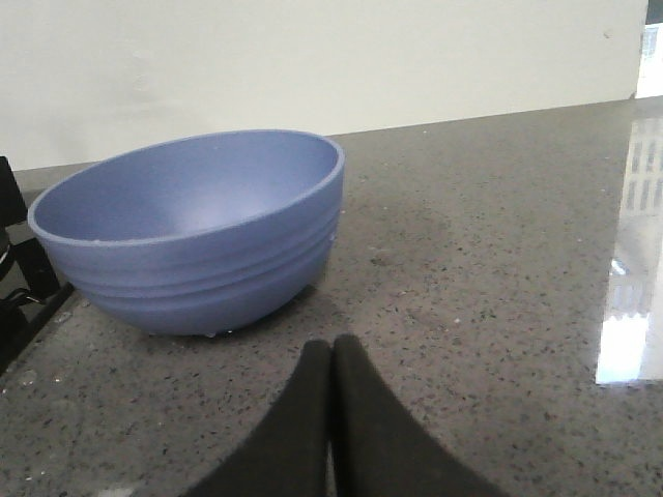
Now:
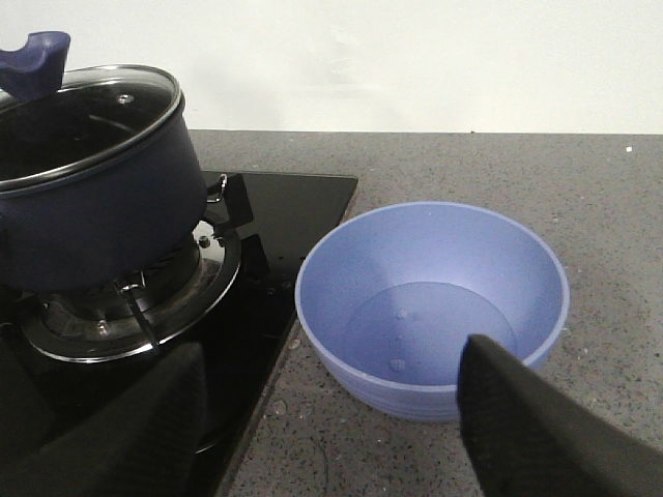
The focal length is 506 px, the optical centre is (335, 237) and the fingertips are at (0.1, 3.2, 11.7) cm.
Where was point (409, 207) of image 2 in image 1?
[194, 141]
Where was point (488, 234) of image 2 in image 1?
[281, 157]
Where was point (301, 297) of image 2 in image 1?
[43, 212]
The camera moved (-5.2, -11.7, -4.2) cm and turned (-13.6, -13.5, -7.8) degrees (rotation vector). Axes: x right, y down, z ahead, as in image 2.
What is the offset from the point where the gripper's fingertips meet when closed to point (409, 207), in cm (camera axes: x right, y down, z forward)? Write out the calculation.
Same point in image 1: (194, 141)
Lens distortion: small
With the camera's turn undone = (194, 141) rotated by (13.6, 13.5, 7.8) degrees = (334, 2)
Disparity in y = 2 − 207 = -205 px
Pixels from centre = 2 − 237 = -235 px
Depth = (focal length × move down − pixels from centre × move ahead) ÷ disparity = (506 × (-11.7) − (-235) × (-4.2)) ÷ (-205) = (-5920.2 − 987) ÷ (-205) = -6907.2 ÷ (-205) = 33.7 cm
Right of the camera = (x − centre x) × depth ÷ focal length = (409 − 335) × 33.7 ÷ 506 = 4.9 cm
Down from the camera = (y − centre y) × depth ÷ focal length = (207 − 237) × 33.7 ÷ 506 = -2.0 cm
Offset = (right, down, depth) − fingertips = (4.9, -2.0, 33.7) − (0.1, 3.2, 11.7) = (4.8, -5.2, 22.0) cm
Between the fingers? no
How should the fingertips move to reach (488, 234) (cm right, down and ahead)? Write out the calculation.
Same point in image 1: (281, 157)
Lens distortion: small
With the camera's turn undone = (281, 157) rotated by (13.6, 13.5, 7.8) degrees = (422, 27)
Disparity in y = 27 − 234 = -207 px
Pixels from centre = 27 − 237 = -210 px
Depth = (focal length × move down − pixels from centre × move ahead) ÷ disparity = (506 × (-11.7) − (-210) × (-4.2)) ÷ (-207) = (-5920.2 − 882) ÷ (-207) = -6802.2 ÷ (-207) = 32.9 cm
Right of the camera = (x − centre x) × depth ÷ focal length = (488 − 335) × 32.9 ÷ 506 = 9.9 cm
Down from the camera = (y − centre y) × depth ÷ focal length = (234 − 237) × 32.9 ÷ 506 = -0.2 cm
Offset = (right, down, depth) − fingertips = (9.9, -0.2, 32.9) − (0.1, 3.2, 11.7) = (9.8, -3.4, 21.2) cm
Between the fingers? no
